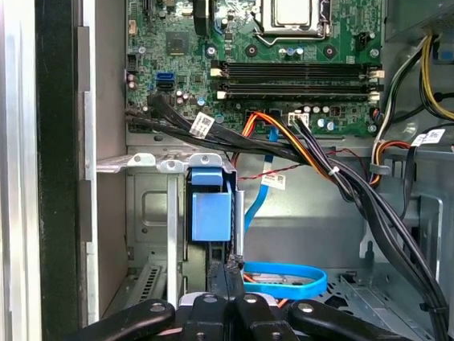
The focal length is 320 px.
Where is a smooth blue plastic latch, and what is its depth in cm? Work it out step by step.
Location: (210, 207)
Endpoints: (211, 193), (211, 240)
Size in pixels = 240 - 193 = 47 px
Real size: about 2.6 cm
Depth = focal length * real size / size in pixels = 320 * 2.6 / 47 = 17.7 cm
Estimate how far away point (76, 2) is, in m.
0.152
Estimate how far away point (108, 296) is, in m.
0.250
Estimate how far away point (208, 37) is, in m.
0.303
